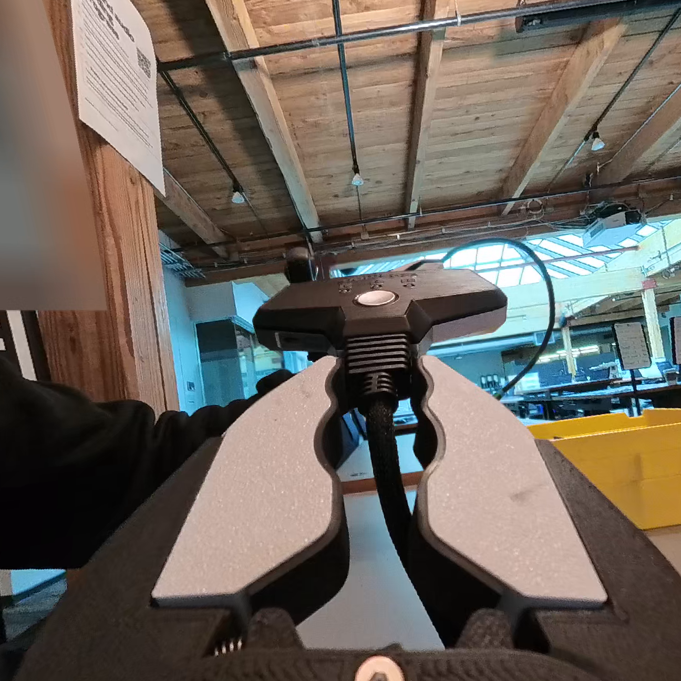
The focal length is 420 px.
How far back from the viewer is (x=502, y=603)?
0.187 feet

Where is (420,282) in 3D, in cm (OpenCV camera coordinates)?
(3.3, -2.2, 17.1)

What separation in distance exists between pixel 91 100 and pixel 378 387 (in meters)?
1.023

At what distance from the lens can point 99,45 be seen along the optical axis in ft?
3.192

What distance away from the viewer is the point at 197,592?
6.2cm

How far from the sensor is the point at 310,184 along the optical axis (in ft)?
16.383

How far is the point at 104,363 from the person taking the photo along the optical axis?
2.777ft

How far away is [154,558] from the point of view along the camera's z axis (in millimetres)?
68

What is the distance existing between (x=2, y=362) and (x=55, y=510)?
0.473 ft

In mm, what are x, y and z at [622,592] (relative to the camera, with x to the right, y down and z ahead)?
(42, 38, 56)

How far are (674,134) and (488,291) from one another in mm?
6127

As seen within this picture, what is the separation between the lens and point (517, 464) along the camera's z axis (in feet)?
0.266

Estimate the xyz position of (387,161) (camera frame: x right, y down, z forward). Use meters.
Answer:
(0.531, -1.823, 4.613)

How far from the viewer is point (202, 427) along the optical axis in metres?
0.475

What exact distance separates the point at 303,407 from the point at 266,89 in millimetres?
3586

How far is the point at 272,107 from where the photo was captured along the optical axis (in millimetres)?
3377
